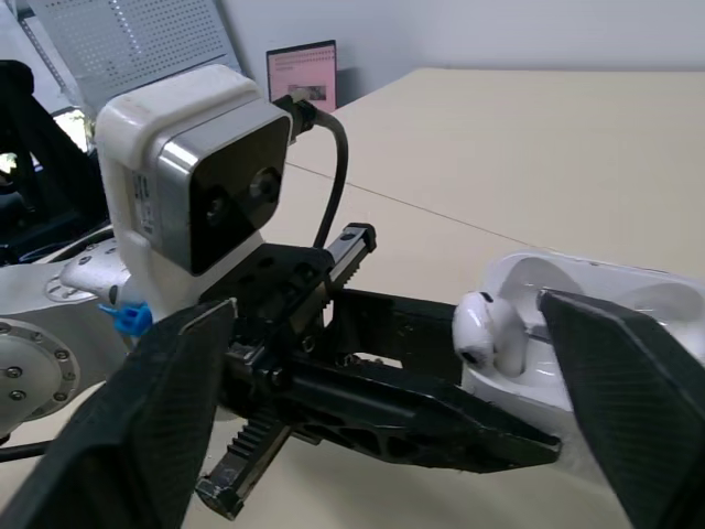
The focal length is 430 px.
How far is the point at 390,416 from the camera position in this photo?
4.04 inches

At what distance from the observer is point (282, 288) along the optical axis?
0.448 ft

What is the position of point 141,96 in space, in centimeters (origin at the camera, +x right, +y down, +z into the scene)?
(-5.3, -4.3, 10.5)

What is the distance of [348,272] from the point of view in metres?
0.167

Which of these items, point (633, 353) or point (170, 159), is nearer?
point (633, 353)

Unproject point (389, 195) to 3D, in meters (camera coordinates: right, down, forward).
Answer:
(0.037, -0.076, 0.455)

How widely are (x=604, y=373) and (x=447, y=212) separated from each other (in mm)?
338

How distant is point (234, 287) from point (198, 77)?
0.204 ft

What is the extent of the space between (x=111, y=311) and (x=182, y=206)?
91 mm

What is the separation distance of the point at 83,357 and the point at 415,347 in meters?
0.148

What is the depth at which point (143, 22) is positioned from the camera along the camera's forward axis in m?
1.125

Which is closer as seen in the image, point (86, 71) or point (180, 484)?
point (180, 484)

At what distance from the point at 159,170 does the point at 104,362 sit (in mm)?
131

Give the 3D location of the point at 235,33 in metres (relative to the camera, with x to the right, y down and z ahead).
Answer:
(-0.361, -0.706, 1.279)

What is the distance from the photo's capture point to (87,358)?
0.619ft

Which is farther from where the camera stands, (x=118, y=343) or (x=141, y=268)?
(x=118, y=343)

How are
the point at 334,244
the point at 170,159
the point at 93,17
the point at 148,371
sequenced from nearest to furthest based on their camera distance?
the point at 148,371 < the point at 170,159 < the point at 334,244 < the point at 93,17

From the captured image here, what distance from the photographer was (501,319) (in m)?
0.098

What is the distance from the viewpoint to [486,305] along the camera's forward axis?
9.8cm

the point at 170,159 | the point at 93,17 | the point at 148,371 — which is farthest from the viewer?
the point at 93,17

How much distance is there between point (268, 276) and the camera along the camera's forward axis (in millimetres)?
141

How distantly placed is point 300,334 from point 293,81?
1038 mm

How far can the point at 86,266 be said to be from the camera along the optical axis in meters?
0.182
